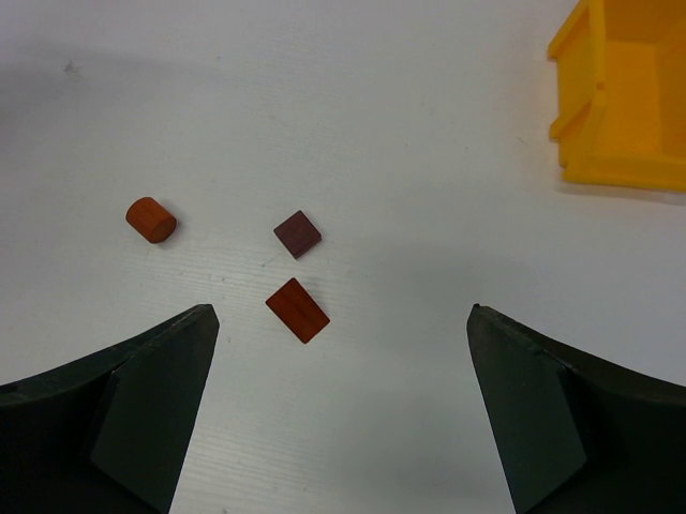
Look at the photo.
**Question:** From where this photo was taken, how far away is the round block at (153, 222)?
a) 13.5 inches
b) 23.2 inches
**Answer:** a) 13.5 inches

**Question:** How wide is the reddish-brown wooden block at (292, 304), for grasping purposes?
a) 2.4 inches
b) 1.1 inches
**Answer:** b) 1.1 inches

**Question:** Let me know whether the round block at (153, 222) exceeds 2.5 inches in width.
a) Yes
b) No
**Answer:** b) No

